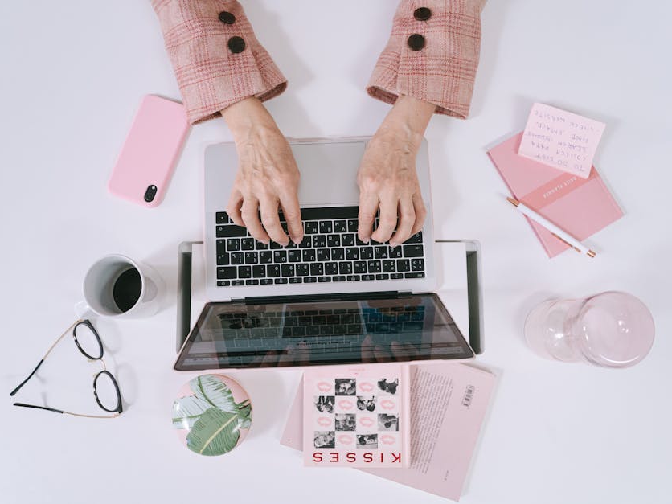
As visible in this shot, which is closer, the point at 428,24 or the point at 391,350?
the point at 391,350

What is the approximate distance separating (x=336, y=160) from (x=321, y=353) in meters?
0.33

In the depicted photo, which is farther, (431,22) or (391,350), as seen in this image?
(431,22)

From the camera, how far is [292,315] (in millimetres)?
693

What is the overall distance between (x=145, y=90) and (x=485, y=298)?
0.72 metres

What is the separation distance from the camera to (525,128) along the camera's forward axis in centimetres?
80

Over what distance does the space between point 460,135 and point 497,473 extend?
0.60m

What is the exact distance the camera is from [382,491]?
2.64 feet

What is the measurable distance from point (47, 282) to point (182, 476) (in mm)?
421

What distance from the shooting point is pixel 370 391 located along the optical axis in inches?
31.0

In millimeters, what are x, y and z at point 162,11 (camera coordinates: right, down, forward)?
(-296, -410, 760)

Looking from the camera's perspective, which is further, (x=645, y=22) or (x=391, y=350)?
(x=645, y=22)

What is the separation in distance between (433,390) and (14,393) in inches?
29.3

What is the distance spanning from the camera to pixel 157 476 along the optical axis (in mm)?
790

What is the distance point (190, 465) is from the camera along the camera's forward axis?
794 mm

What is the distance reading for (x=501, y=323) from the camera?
80 centimetres

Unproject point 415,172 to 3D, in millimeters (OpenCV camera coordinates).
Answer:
(135, -136, 776)

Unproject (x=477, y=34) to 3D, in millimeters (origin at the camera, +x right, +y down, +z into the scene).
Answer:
(242, -372, 777)

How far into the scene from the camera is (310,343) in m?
0.65

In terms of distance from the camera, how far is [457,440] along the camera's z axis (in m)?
0.79

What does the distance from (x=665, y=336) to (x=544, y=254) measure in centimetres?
25
